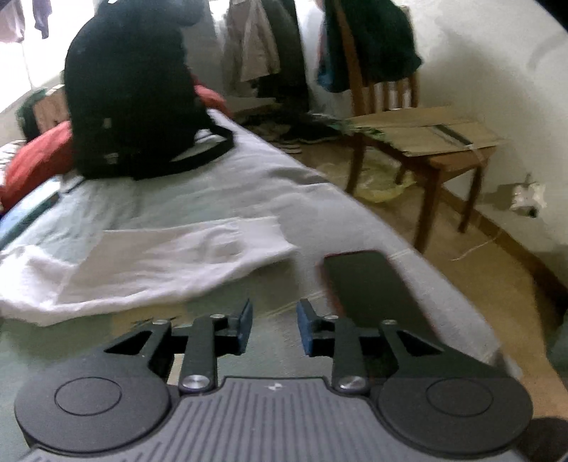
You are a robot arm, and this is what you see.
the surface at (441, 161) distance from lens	22in
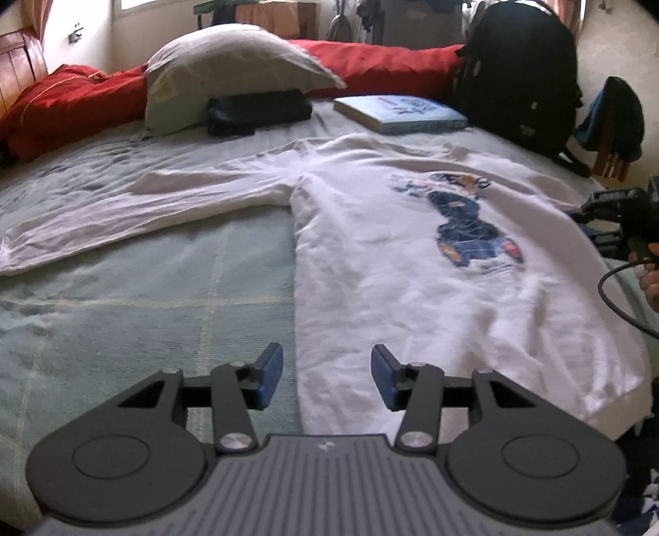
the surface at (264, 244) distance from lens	11in
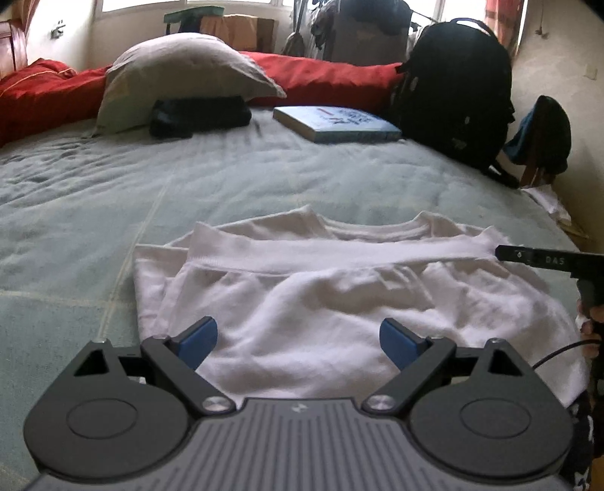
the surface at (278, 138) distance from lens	19in
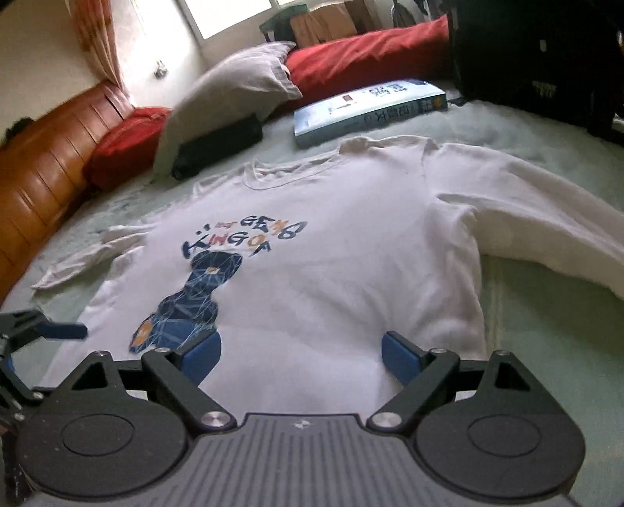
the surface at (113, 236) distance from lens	18in
